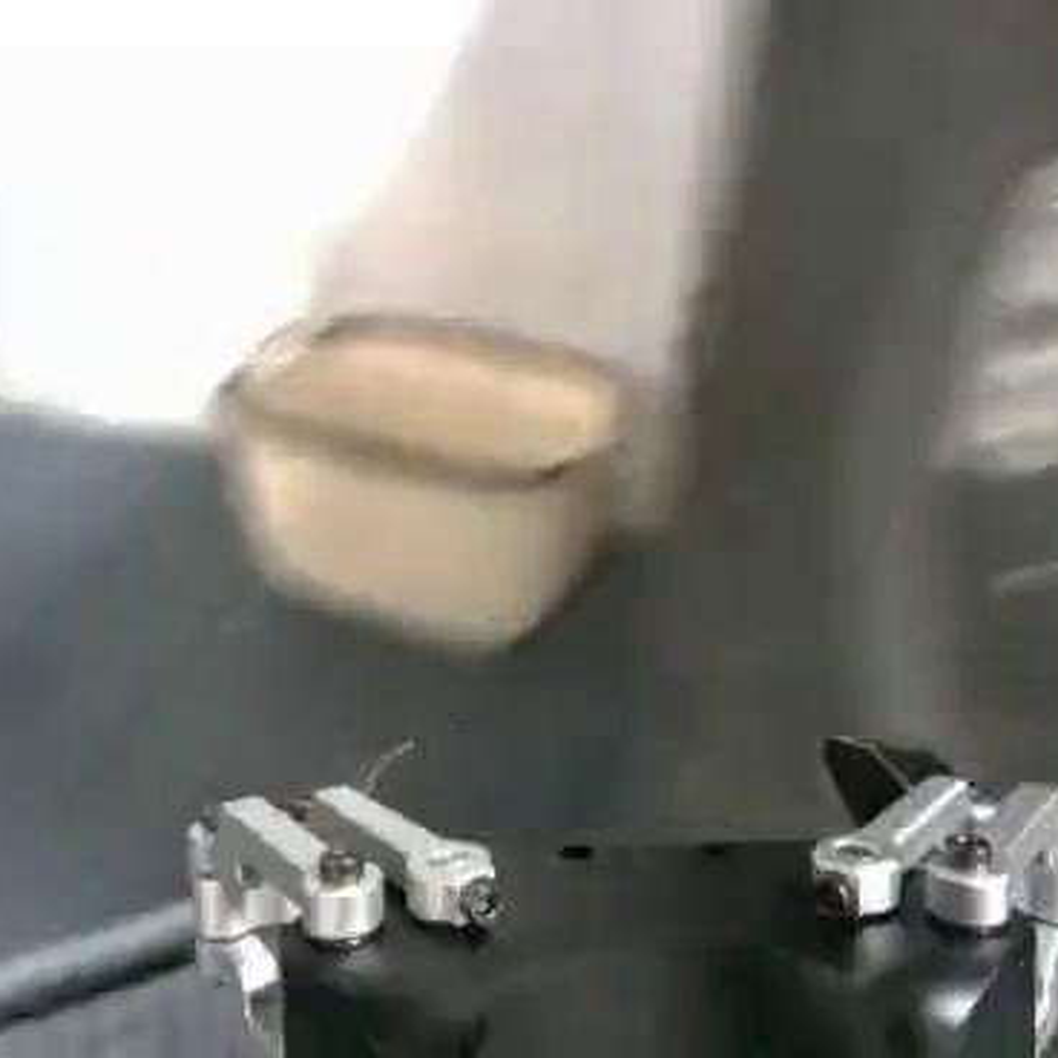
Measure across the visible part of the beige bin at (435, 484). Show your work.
Real span ≈ 36.6 cm
Opposite edges: (373, 617), (446, 324)
Span in the image = √((446 - 373)² + (617 - 324)²) = 302 px
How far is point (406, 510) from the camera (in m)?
1.00
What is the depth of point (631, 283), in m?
1.08
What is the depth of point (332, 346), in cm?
114.3
